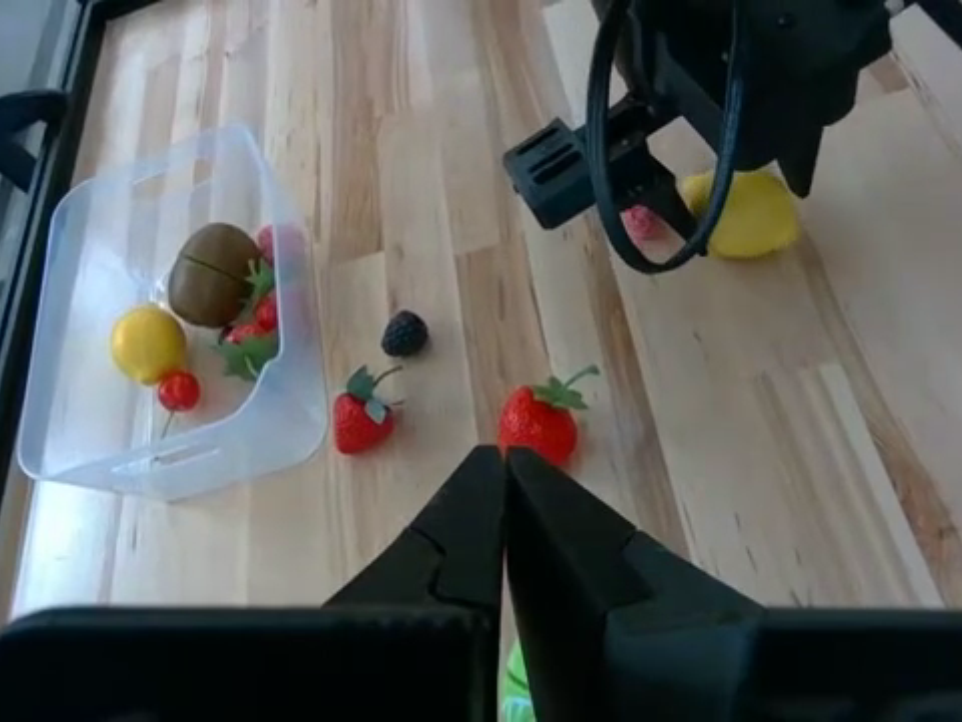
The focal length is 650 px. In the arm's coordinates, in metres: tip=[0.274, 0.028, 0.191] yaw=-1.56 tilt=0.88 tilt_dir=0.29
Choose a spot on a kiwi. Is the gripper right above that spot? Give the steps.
Kiwi: pixel (213, 271)
Spot straight below the gripper: (623, 616)
Error right in the picture ~ -0.210 m
Error up in the picture ~ 0.193 m
Picture right, in the arm's axes = (cos(yaw), sin(yaw)) = (cos(-1.56), sin(-1.56)) = (0.011, -1.000)
Picture up, in the arm's axes = (-sin(yaw), cos(yaw)) = (1.000, 0.011)
Move = error right * picture right + error up * picture up = -0.210 * (0.011, -1.000) + 0.193 * (1.000, 0.011) = (0.191, 0.212) m
Target = tip + move = (0.274, 0.028) + (0.191, 0.212) = (0.465, 0.240) m
Length of the move = sqrt(0.191**2 + 0.212**2) = 0.285 m
Lined up (within 0.02 m)? 0.285 >= 0.02, so no
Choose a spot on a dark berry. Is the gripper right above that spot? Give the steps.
Dark berry: pixel (403, 331)
Spot straight below the gripper: (623, 616)
Error right in the picture ~ -0.096 m
Error up in the picture ~ 0.145 m
Picture right, in the arm's axes = (cos(yaw), sin(yaw)) = (cos(-1.56), sin(-1.56)) = (0.011, -1.000)
Picture up, in the arm's axes = (-sin(yaw), cos(yaw)) = (1.000, 0.011)
Move = error right * picture right + error up * picture up = -0.096 * (0.011, -1.000) + 0.145 * (1.000, 0.011) = (0.144, 0.098) m
Target = tip + move = (0.274, 0.028) + (0.144, 0.098) = (0.418, 0.126) m
Length of the move = sqrt(0.144**2 + 0.098**2) = 0.174 m
Lined up (within 0.02 m)? 0.174 >= 0.02, so no
